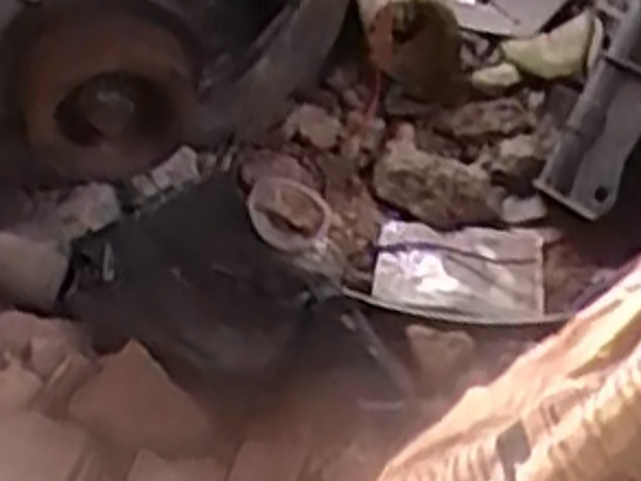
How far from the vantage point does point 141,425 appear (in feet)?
2.989

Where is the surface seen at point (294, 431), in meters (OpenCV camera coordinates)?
(-0.019, 0.136, 0.894)

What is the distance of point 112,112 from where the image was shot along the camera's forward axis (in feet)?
2.906

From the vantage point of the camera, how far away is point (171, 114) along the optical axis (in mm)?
894

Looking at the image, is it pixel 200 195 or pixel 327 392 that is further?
pixel 200 195

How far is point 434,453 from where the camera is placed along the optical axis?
0.554m

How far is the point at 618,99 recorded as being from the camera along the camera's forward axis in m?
1.007

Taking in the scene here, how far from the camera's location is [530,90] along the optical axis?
44.43 inches

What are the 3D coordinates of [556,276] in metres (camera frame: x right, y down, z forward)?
(0.189, 0.029, 1.013)

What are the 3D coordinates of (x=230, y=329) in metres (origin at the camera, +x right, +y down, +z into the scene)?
(-0.067, 0.066, 0.937)

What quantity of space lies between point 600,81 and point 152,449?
466 mm

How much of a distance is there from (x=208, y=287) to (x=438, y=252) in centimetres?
18.6

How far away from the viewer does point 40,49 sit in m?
0.878

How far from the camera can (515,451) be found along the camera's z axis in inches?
20.58

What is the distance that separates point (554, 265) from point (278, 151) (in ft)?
0.853

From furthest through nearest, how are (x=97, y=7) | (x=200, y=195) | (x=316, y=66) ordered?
(x=316, y=66), (x=200, y=195), (x=97, y=7)

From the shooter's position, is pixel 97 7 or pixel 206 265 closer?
pixel 97 7

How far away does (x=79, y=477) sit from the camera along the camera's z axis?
0.877 m

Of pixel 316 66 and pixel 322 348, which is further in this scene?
pixel 316 66

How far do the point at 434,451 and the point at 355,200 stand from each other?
530 millimetres

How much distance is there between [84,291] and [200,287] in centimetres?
9.1

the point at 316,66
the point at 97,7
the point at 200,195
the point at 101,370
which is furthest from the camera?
the point at 316,66

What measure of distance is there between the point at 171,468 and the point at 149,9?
318 mm
